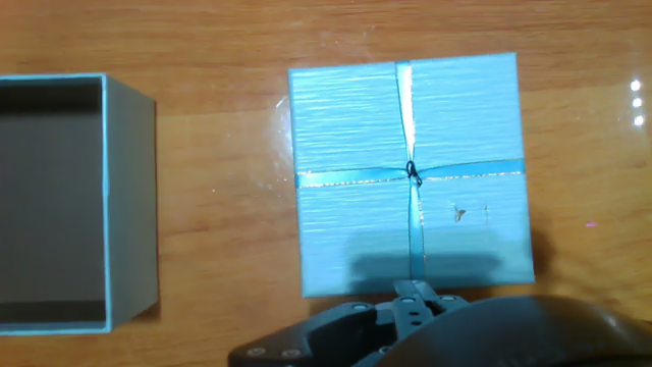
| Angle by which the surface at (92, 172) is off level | 1° |
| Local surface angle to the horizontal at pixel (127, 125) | 89° |
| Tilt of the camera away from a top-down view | 3° |
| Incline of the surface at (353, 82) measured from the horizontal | 2° |
